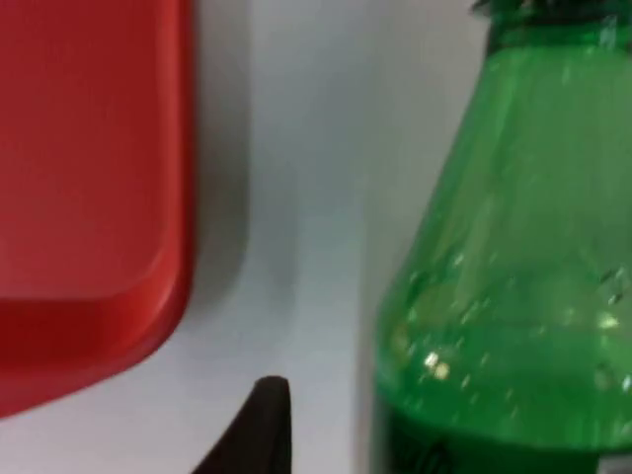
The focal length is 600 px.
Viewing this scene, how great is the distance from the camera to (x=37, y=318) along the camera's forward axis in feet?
0.522

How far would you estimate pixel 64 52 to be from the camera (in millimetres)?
151

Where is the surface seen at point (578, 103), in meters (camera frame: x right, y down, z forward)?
(0.061, -0.035, 0.142)

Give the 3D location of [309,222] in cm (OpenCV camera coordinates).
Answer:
(-0.1, -0.8, 15.6)

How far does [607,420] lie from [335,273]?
0.075 meters

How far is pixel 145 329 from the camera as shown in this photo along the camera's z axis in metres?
0.153

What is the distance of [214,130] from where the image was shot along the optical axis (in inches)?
6.03

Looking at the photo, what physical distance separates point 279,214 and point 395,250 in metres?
0.031

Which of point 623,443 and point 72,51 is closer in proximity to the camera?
point 623,443

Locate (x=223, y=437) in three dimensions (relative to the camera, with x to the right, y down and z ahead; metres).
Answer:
(-0.014, 0.028, 0.091)

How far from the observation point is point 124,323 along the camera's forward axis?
15.4 centimetres

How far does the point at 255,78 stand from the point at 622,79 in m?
0.087

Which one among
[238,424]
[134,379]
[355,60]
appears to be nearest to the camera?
[238,424]

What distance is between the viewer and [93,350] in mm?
154

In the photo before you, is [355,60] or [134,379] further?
[134,379]

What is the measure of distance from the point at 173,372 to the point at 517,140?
4.27 inches

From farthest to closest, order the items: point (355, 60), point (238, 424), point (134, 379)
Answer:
point (134, 379) → point (355, 60) → point (238, 424)

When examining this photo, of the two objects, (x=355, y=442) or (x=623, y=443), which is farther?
(x=355, y=442)

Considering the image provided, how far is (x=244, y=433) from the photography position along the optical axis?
92 millimetres

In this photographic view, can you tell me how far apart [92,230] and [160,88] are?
0.041 m

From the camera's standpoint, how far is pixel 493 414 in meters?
0.104

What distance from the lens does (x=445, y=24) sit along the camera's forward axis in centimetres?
14.4

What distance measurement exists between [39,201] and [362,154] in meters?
0.085
